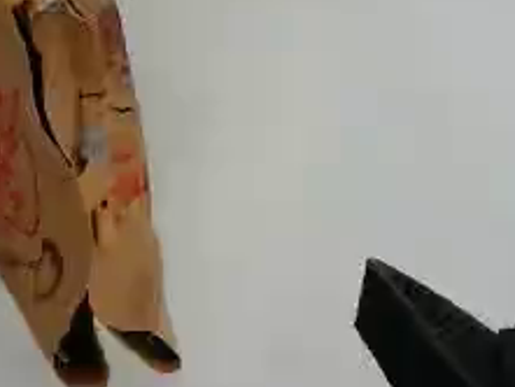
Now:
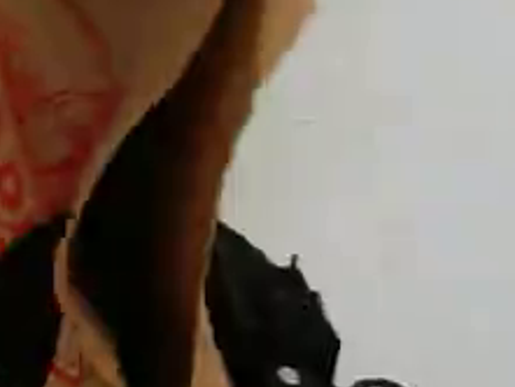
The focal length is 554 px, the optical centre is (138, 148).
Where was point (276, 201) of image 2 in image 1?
[192, 176]
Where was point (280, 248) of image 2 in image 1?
[197, 206]
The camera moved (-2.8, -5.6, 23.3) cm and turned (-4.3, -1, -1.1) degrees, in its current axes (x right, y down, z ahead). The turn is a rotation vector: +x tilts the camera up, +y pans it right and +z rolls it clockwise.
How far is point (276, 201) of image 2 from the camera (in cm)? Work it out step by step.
Same point in image 1: (192, 176)
Lens distortion: small
With the camera's turn undone = (192, 176) rotated by (4.3, 1, 1.1) degrees = (202, 136)
Parallax in x = 202 − 276 = -74 px
Pixels from centre = 202 − 138 = 64 px
Depth = (focal length × move right − pixels from centre × move ahead) / parallax = (554 × (-2.8) − 64 × 23.3) / (-74) = (-1551.2 − 1491.2) / (-74) = -3042.4 / (-74) = 41.1 cm
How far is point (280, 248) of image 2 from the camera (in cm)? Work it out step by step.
Same point in image 1: (197, 206)
Lens distortion: small
With the camera's turn undone = (197, 206) rotated by (4.3, 1, 1.1) degrees = (206, 166)
Parallax in y = 166 − 248 = -82 px
Pixels from centre = 166 − 148 = 18 px
Depth = (focal length × move down − pixels from centre × move ahead) / parallax = (554 × (-5.6) − 18 × 23.3) / (-82) = (-3102.4 − 419.4) / (-82) = -3521.8 / (-82) = 42.9 cm
